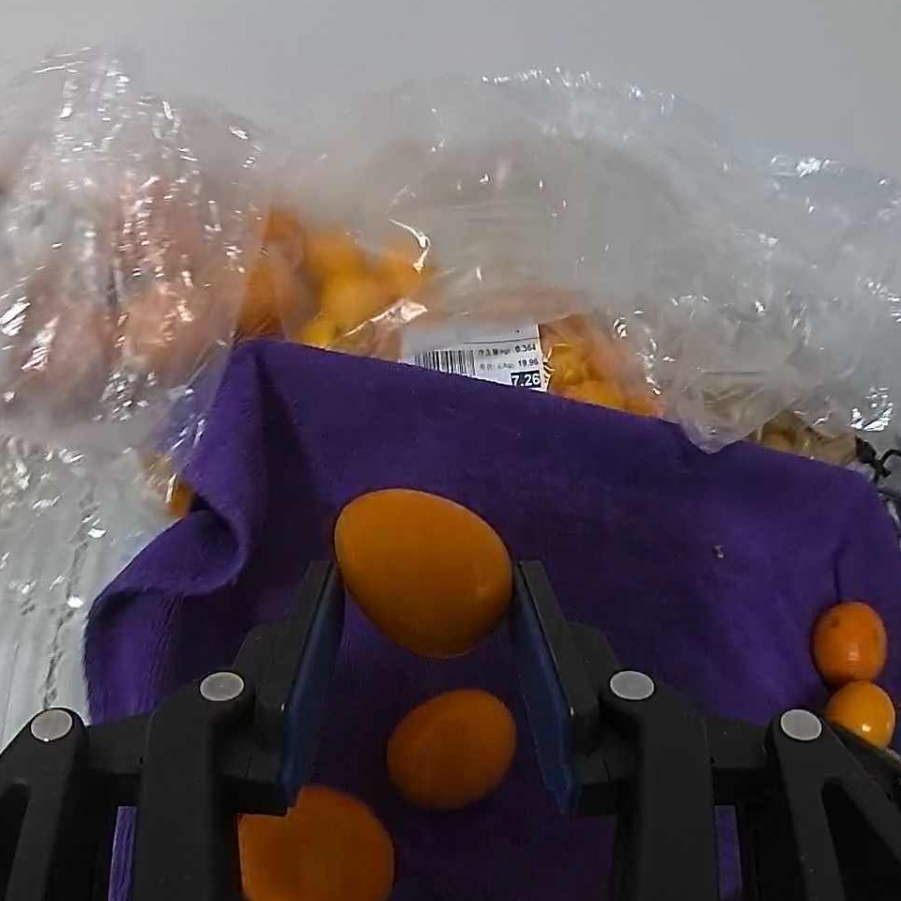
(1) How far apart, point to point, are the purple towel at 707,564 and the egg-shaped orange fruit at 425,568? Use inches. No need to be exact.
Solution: Around 7 in
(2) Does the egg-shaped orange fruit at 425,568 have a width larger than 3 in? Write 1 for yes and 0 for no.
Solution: 0
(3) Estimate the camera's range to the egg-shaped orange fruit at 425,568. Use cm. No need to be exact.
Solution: Around 11 cm
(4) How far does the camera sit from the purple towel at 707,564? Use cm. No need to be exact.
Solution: Around 22 cm
